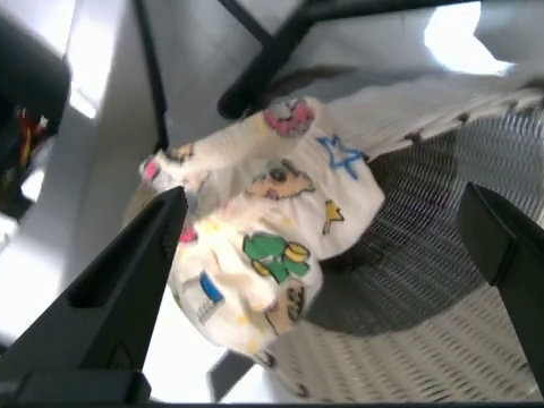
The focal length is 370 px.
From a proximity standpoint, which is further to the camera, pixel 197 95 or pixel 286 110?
pixel 197 95

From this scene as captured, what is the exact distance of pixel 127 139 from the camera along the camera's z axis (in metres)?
0.363

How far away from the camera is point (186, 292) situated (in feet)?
0.736

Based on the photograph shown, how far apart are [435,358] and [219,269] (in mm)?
336

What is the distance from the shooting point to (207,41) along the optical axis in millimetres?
556

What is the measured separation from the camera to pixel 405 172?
0.680 m

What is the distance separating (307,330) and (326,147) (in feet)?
0.906

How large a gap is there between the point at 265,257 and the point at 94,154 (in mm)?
237

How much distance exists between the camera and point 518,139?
46.7cm

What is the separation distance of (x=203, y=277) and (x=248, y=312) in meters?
0.034

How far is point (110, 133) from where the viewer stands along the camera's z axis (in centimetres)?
35.5

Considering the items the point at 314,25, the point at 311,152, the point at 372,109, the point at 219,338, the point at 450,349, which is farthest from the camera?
the point at 314,25

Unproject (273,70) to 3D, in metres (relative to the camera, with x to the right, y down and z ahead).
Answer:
(0.002, -0.212, 0.582)

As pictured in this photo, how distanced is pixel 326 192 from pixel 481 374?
0.344m

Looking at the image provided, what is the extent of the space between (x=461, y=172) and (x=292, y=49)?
350 mm

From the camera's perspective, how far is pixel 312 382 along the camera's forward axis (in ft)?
0.948

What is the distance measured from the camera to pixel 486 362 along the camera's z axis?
0.396 m

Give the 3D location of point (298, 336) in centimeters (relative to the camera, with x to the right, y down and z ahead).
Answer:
(2.6, 13.1, 36.0)

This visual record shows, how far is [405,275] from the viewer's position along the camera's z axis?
571 mm

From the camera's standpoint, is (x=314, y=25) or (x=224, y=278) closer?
(x=224, y=278)

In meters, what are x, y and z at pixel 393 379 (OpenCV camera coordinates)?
(0.131, 0.189, 0.382)

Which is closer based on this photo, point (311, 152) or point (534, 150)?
point (311, 152)

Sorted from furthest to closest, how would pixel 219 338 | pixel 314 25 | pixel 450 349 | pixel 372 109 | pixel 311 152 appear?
1. pixel 314 25
2. pixel 450 349
3. pixel 372 109
4. pixel 219 338
5. pixel 311 152
